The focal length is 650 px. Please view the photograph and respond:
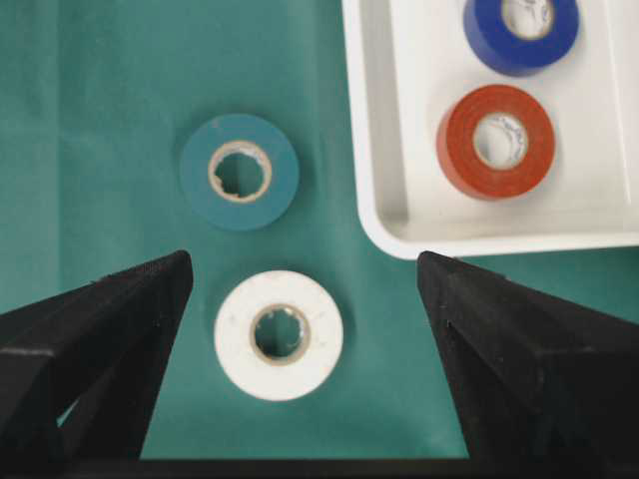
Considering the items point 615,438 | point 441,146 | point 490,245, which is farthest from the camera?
point 441,146

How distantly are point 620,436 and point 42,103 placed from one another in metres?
0.38

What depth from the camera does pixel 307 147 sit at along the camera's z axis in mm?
405

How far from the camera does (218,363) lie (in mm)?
383

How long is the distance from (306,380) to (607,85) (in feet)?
0.94

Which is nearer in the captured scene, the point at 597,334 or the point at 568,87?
the point at 597,334

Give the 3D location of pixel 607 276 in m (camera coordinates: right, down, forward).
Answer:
(0.194, 0.018, 0.431)

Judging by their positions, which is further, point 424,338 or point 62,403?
point 424,338

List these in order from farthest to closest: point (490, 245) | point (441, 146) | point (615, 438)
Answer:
1. point (441, 146)
2. point (490, 245)
3. point (615, 438)

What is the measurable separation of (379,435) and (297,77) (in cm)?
22.8

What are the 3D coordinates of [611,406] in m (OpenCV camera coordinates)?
(0.036, 0.019, 0.079)

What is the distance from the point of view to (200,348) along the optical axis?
0.38 m

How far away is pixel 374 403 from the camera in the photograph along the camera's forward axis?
1.297 ft

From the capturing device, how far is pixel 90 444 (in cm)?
11.5

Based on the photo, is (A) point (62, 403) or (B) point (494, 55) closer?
(A) point (62, 403)

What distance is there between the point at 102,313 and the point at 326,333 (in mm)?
279

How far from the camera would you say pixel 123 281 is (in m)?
0.13

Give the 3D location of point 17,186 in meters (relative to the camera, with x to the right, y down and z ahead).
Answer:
(-0.172, -0.037, 0.375)

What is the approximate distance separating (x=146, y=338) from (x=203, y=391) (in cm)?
25.7

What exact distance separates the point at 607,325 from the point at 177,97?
340 mm

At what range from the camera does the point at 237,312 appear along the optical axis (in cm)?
37.5

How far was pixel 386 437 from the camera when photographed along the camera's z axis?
15.52 inches

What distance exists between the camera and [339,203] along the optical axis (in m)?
0.40
